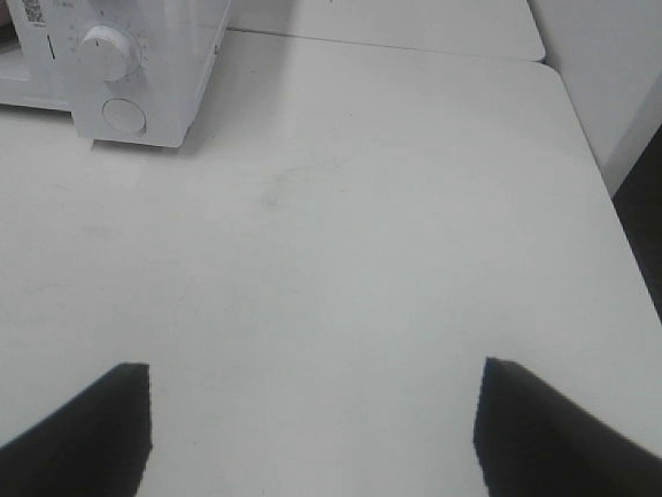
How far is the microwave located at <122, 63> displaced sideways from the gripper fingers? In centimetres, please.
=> 13.8 left
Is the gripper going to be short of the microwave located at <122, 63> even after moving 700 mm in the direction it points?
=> no
